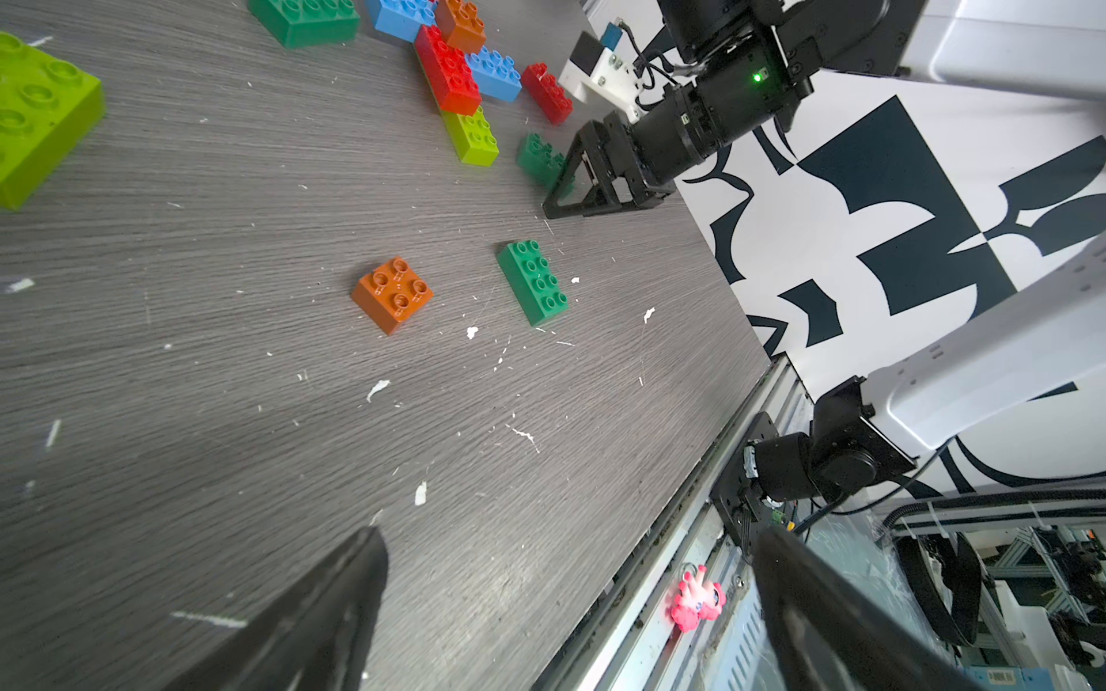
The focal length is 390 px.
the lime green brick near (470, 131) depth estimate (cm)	33.6
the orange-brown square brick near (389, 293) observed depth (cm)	22.8
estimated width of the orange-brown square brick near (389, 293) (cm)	3.6
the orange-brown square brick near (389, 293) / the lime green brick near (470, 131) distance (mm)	180
